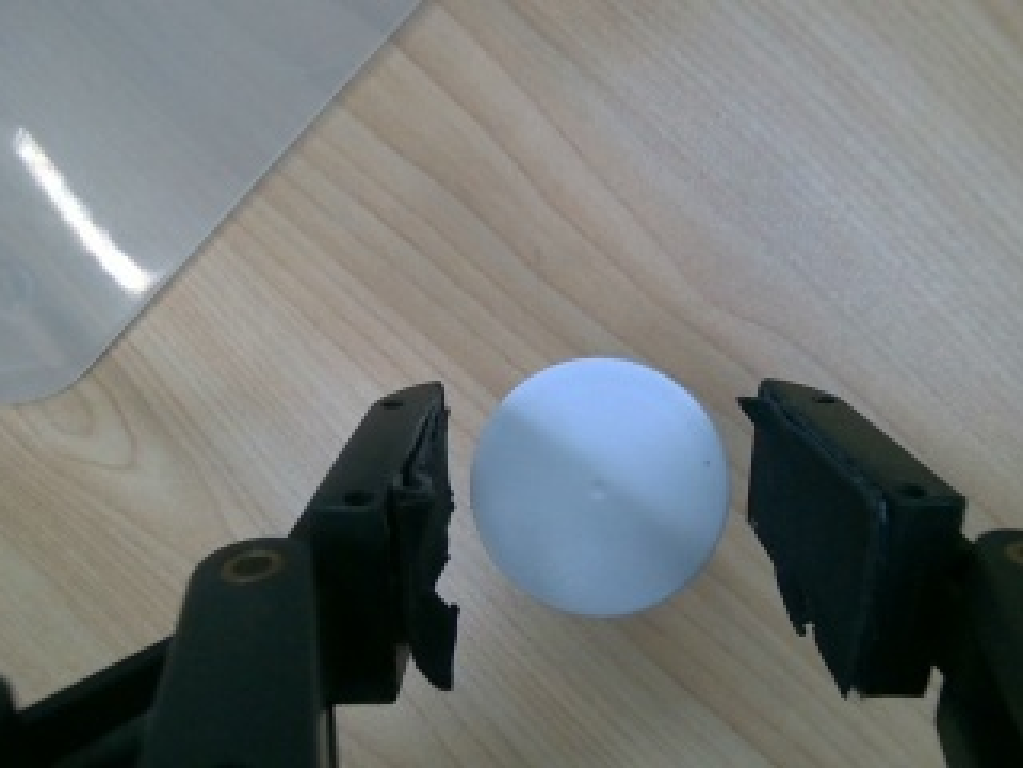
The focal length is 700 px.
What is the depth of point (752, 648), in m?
0.158
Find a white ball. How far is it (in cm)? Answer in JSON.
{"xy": [596, 484], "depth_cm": 8.8}
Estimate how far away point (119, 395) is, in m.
0.166
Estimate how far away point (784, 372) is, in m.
0.158
